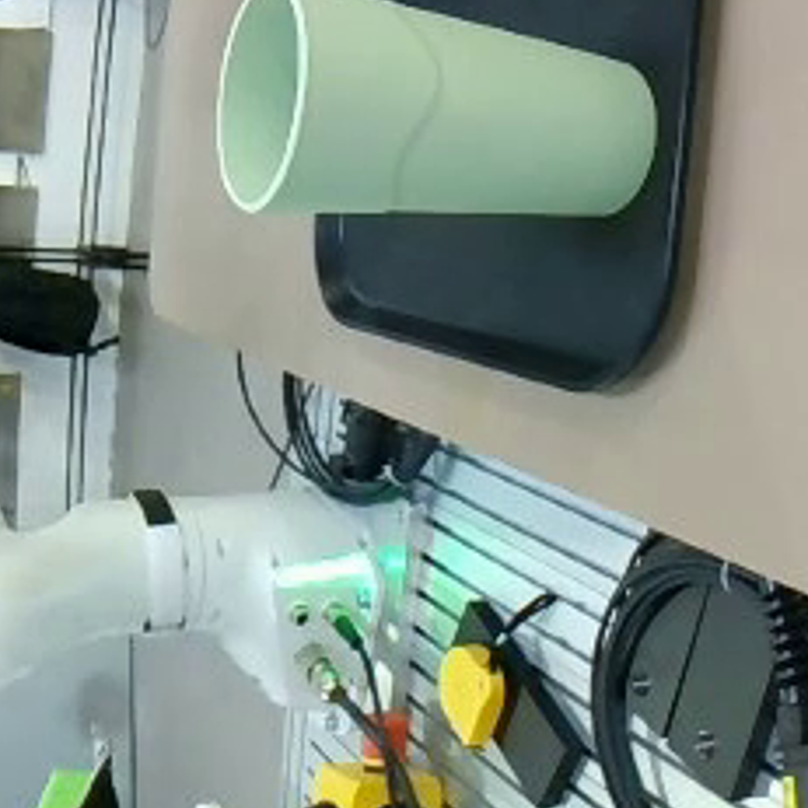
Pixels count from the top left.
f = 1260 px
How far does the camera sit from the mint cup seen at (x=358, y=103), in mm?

Approx. 420 millimetres.

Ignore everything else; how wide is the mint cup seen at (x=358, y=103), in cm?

Approx. 7.4 centimetres.

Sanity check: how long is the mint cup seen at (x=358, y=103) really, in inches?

Approx. 6.8 inches.

